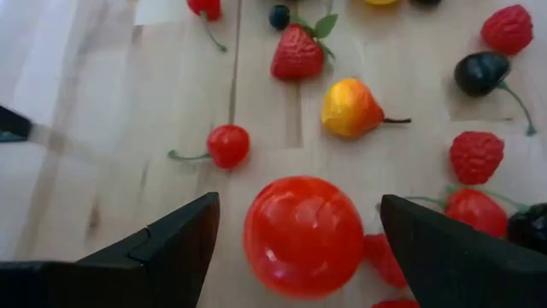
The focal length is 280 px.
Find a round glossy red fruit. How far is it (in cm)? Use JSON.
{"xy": [304, 235], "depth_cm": 10.8}
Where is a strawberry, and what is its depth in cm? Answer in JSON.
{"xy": [297, 56], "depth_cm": 16.1}
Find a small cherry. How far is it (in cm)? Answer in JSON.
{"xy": [228, 145], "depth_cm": 15.2}
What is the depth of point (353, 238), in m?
0.110
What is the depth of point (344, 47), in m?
0.186
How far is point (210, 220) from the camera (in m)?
0.095
